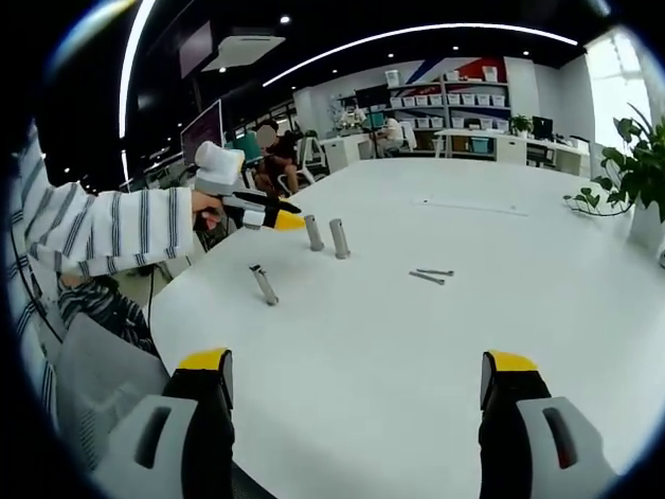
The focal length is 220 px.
The point at (375, 307) or the point at (177, 375), which one's closer?
Answer:
The point at (177, 375).
i need the depth for the point at (508, 153)
[m]
Answer:
1.80 metres.
How far would I have to move to get from the point at (177, 375) to the point at (402, 131) in a straight line, in m?
Answer:
4.43 metres.
Determine the additional camera distance of the point at (402, 131) over the point at (418, 259). [m]
Answer:
3.31 metres.
Give me the range from the camera to the point at (388, 139). [m]
Answer:
3.52 metres.
If you measured straight from the point at (375, 307) to the point at (415, 150) with a ruler, what would you get, in m?
Answer:
4.71 metres.
From this vantage point, how far off is the point at (415, 150), in m?
Answer:
4.13 metres.
